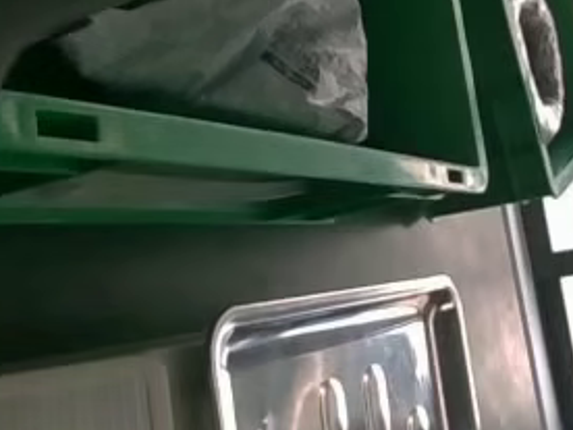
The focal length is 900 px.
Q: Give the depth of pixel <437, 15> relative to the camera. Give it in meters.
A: 0.469 m.
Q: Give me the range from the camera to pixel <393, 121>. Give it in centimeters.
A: 47.4 cm.
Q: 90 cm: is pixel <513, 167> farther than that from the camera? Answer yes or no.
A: No.
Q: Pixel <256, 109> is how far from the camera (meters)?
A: 0.377 m.
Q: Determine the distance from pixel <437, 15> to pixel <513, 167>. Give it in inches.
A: 4.9 in.
